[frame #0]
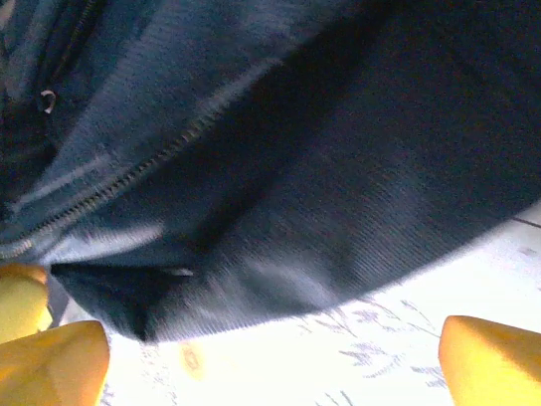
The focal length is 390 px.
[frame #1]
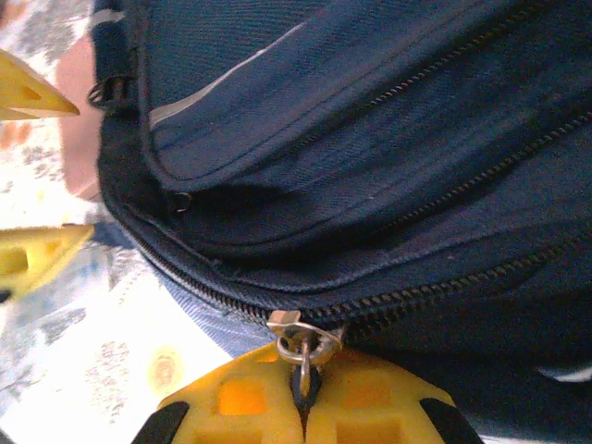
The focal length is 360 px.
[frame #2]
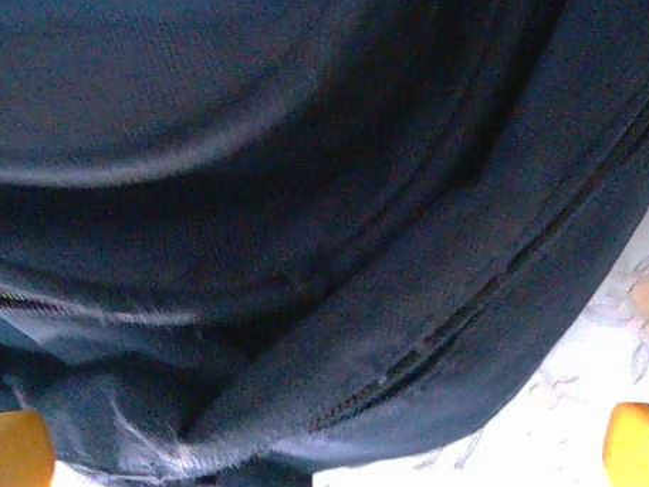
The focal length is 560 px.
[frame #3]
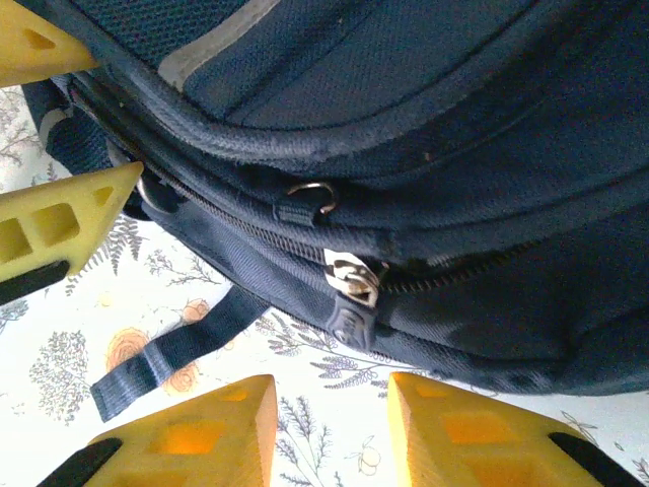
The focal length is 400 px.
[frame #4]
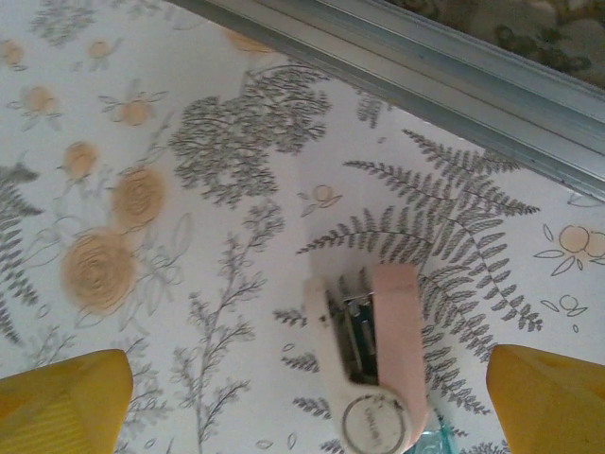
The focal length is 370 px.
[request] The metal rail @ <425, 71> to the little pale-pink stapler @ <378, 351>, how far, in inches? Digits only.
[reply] 4.5
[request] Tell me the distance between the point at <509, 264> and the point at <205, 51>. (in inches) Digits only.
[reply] 6.5
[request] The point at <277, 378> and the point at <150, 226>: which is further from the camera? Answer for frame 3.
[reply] point at <150, 226>
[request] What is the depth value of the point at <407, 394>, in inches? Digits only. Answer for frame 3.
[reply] 3.1
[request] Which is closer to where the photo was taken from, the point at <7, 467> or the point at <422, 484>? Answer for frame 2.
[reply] point at <7, 467>
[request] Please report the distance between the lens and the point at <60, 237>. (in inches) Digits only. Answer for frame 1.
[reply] 5.8
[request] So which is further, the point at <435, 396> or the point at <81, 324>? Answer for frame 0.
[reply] point at <435, 396>
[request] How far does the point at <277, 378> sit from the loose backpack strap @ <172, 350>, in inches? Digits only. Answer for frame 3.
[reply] 2.6
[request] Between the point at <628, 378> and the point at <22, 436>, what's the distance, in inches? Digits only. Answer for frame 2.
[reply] 5.6
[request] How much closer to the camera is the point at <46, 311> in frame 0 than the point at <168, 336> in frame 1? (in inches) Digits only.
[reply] 4.5
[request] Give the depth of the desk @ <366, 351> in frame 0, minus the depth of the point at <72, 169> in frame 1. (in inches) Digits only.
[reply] -5.5
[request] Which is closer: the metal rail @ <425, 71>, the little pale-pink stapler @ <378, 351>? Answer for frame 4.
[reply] little pale-pink stapler
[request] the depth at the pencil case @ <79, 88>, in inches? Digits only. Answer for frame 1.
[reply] 12.7
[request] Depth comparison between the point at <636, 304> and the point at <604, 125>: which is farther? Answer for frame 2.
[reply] point at <636, 304>
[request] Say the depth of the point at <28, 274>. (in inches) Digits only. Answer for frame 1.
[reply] 5.6
